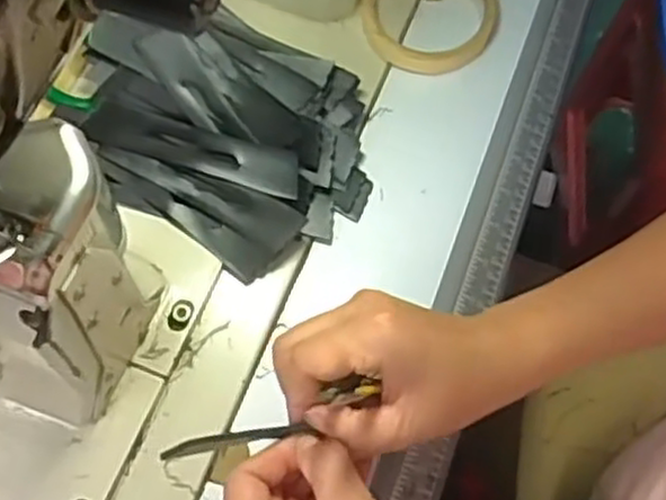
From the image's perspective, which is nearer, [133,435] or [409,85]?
[133,435]

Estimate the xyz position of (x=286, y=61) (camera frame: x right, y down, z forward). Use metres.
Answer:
(-0.028, -0.116, 0.482)

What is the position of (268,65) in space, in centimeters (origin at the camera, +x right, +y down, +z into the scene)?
(-3.9, -11.2, 47.7)

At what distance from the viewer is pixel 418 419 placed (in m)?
0.36

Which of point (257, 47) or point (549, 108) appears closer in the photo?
point (257, 47)

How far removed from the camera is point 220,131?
47.7 cm

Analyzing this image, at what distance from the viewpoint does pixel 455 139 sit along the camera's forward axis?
0.51 metres

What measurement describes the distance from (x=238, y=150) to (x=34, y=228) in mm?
197

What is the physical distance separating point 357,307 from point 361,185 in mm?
139

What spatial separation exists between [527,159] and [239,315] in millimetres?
213

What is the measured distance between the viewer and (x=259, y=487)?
35.7 cm

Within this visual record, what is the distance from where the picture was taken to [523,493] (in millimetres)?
622

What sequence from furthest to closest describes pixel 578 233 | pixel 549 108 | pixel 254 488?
1. pixel 578 233
2. pixel 549 108
3. pixel 254 488

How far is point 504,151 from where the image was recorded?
514mm

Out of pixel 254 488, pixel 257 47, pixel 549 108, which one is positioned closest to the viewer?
pixel 254 488

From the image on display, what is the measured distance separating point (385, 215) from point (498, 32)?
159mm

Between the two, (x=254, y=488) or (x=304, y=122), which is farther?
(x=304, y=122)

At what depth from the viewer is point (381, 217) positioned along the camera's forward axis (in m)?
0.49

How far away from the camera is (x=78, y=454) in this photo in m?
0.43

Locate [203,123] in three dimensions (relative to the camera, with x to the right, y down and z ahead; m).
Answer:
(-0.077, -0.077, 0.478)

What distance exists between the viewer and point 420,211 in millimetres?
496

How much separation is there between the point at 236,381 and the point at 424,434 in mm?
133

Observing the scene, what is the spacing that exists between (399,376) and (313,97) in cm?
19.3
